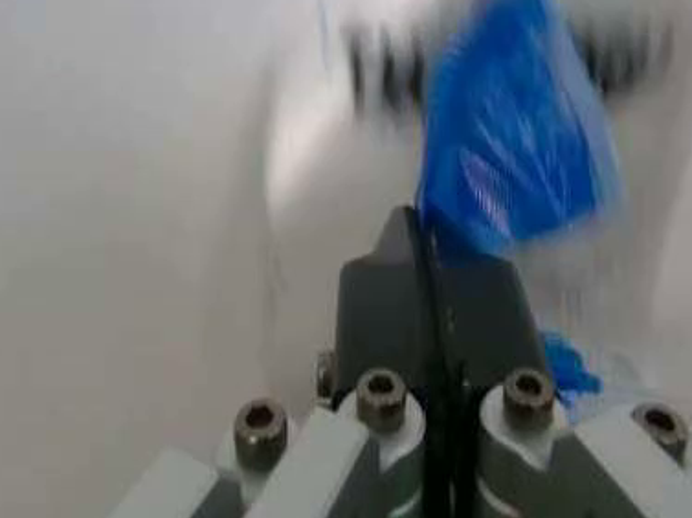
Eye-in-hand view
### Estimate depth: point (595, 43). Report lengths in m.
0.422

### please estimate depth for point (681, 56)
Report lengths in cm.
43.3

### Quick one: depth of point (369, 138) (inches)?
14.1

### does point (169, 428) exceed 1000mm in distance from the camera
no

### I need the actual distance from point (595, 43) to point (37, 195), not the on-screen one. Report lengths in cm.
38.2

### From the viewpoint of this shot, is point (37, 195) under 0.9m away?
yes

